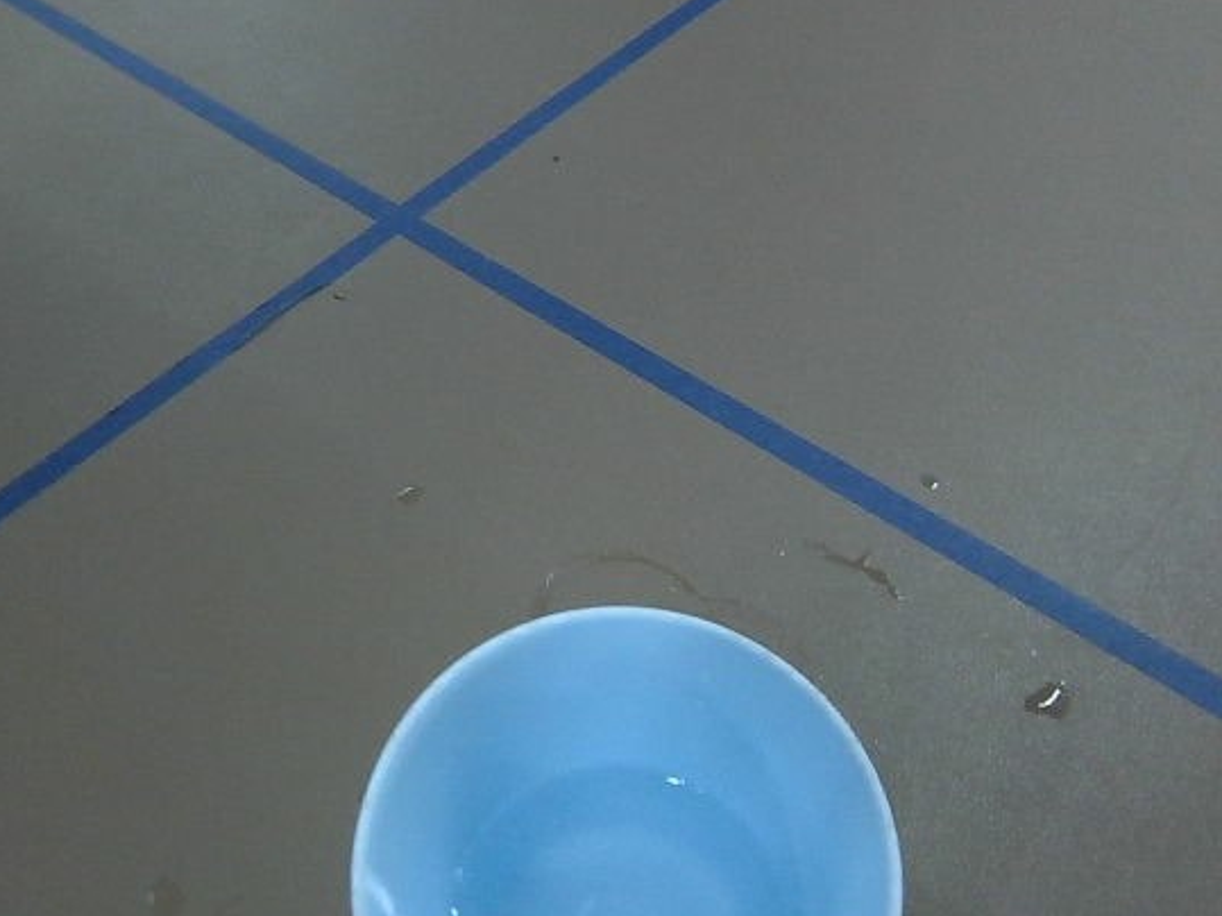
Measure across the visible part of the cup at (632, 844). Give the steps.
True span ≈ 7.5 cm
Edges: (354, 844), (896, 844)
Span in the image = 896 − 354 = 542 px
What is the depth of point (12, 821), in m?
0.241
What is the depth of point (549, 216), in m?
0.347
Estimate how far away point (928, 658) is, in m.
0.250
